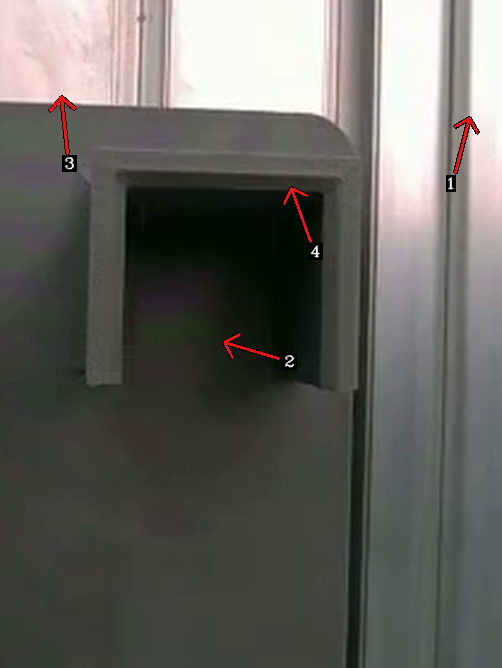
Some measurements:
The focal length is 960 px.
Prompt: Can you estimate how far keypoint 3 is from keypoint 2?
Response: Approximately 55mm.

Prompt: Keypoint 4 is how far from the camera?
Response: About 135mm.

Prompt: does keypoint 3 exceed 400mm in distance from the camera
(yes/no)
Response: no

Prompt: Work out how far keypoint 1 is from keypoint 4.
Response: They're about 65mm apart.

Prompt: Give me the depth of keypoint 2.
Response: 173mm.

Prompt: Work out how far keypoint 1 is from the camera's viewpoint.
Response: 186mm, roughly.

